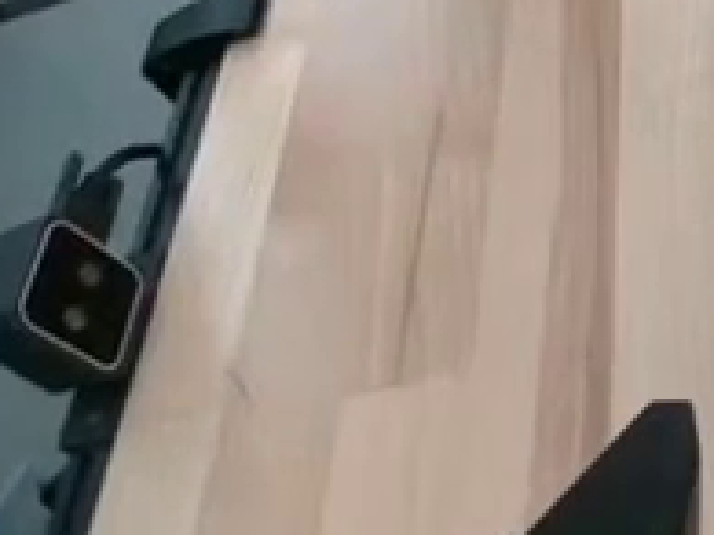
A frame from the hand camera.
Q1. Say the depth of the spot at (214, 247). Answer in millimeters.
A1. 466

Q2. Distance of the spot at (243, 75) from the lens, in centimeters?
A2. 51.8

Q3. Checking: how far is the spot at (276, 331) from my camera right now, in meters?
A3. 0.423

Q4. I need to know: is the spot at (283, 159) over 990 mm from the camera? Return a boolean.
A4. false

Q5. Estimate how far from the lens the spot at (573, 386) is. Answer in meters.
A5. 0.343

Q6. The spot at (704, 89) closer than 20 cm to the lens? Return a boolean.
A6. false

